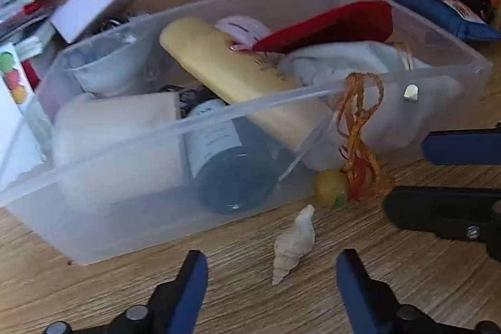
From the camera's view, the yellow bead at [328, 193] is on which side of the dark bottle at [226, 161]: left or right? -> right
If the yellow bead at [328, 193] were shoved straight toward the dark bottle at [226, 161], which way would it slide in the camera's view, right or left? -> left
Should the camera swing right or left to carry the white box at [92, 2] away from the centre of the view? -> right
